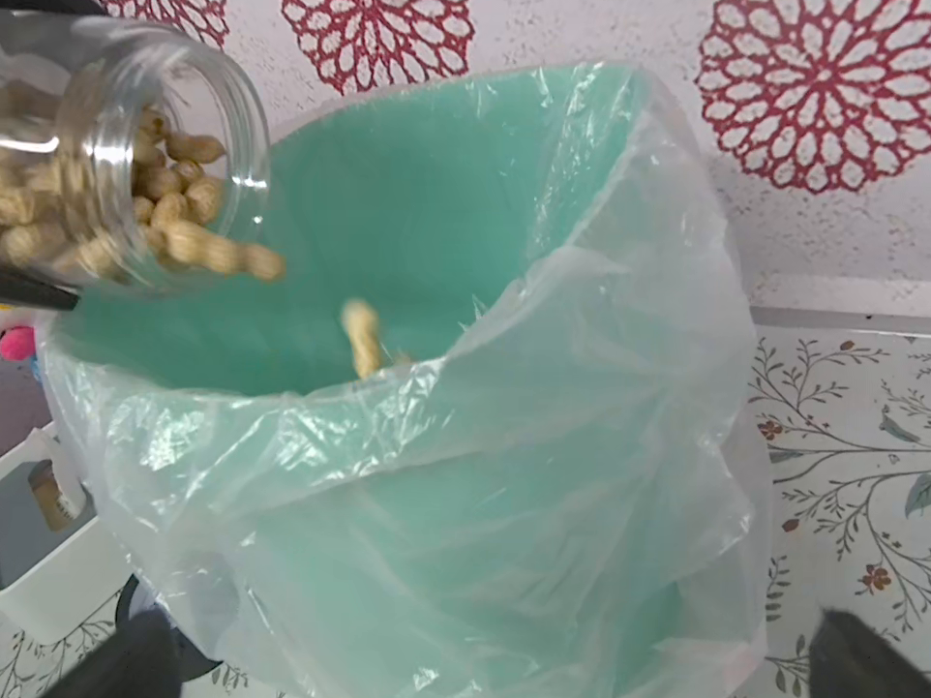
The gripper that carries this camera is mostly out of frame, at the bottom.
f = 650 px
Operator: Left of the end effector or right of it, where's the teal bin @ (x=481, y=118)? Return JSON.
Robot: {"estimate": "left"}
Operator: How far is it from the fingertips to the uncapped jar? [cm] Return JSON.
Robot: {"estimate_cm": 18.0}
Operator: What forward distance along the gripper's axis separates the fingertips from the teal bin? [cm] Return JSON.
Robot: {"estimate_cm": 26.8}
